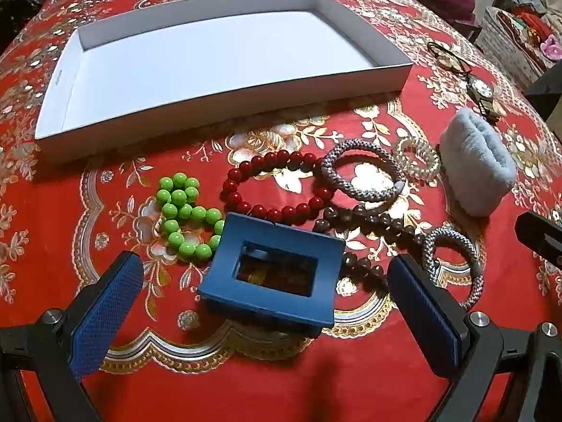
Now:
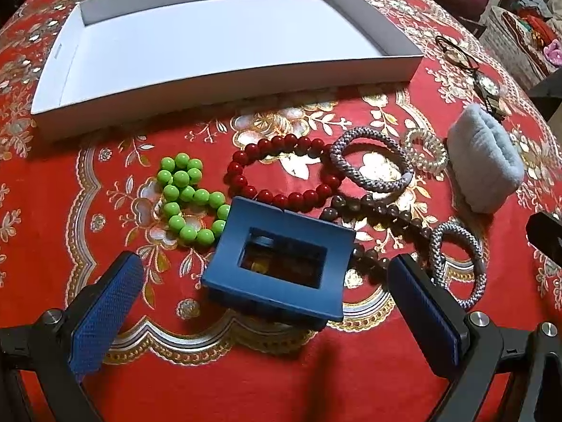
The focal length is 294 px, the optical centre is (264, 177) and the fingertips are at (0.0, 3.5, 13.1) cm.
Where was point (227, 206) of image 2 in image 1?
[222, 222]
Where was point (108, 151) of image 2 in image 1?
[109, 173]
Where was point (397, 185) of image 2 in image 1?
[389, 193]
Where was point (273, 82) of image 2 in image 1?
[266, 100]
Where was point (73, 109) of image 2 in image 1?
[75, 134]
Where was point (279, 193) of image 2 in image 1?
[272, 207]
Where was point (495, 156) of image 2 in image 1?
[485, 159]
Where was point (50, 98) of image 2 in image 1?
[52, 123]
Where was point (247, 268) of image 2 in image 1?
[243, 280]
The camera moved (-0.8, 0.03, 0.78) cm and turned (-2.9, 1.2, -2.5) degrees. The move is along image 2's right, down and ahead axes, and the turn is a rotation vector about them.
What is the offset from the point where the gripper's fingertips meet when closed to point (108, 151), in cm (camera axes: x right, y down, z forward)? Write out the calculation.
In image 1: (109, 173)
Lens distortion: too large to triangulate
Depth ≈ 18.6 cm
Right of the camera ≈ -11.0 cm
Down from the camera ≈ -1.8 cm
From the fingertips = (right, down, depth) - fingertips = (-11.0, -1.8, 18.6) - (0.0, 3.5, 13.1) = (-11.0, -5.3, 5.5) cm
If I closed now, would that point be between the fingertips? no
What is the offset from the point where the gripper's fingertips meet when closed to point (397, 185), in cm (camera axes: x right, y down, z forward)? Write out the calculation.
In image 1: (389, 193)
Lens distortion: too large to triangulate
Depth ≈ 17.3 cm
Right of the camera ≈ 8.5 cm
Down from the camera ≈ 0.5 cm
From the fingertips = (right, down, depth) - fingertips = (8.5, 0.5, 17.3) - (0.0, 3.5, 13.1) = (8.5, -3.0, 4.2) cm
If I closed now, would that point be between the fingertips? no
